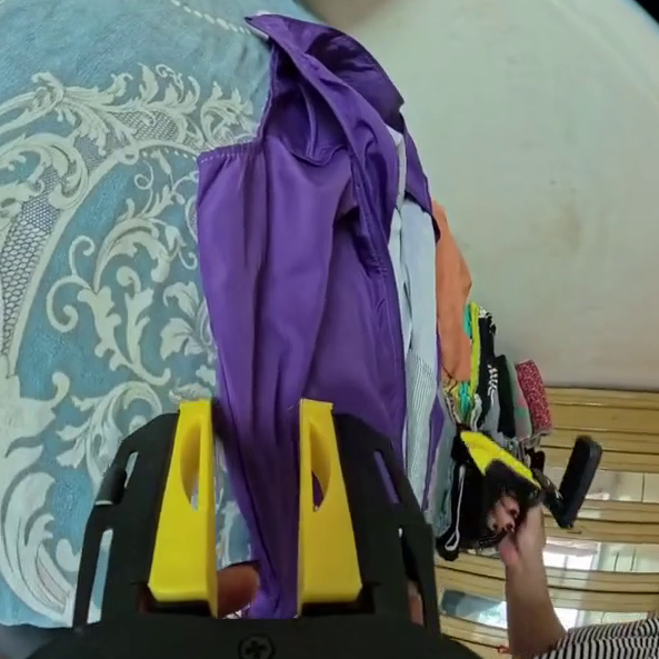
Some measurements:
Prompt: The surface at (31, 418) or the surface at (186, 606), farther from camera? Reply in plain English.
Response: Of the surface at (31, 418) and the surface at (186, 606), the one with the larger depth is the surface at (31, 418).

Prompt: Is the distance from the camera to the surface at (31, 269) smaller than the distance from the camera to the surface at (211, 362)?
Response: yes

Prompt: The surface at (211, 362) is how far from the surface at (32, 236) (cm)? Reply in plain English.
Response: distance from the surface at (32, 236) to the surface at (211, 362) is roughly 12.7 cm

